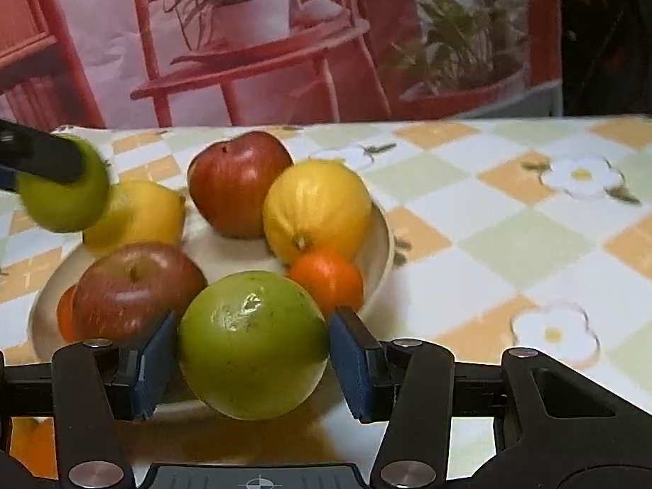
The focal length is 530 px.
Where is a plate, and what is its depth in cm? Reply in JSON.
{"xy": [381, 246], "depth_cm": 25.0}
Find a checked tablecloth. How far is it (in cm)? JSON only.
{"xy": [598, 239], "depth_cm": 23.3}
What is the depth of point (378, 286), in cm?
21.7
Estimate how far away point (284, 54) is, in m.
0.94
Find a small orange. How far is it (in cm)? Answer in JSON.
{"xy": [326, 278], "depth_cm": 22.2}
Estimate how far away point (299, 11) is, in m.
0.92
